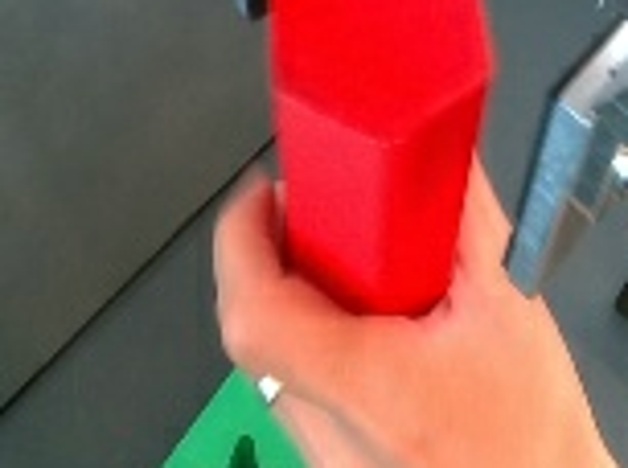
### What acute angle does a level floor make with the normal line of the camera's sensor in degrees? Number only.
57

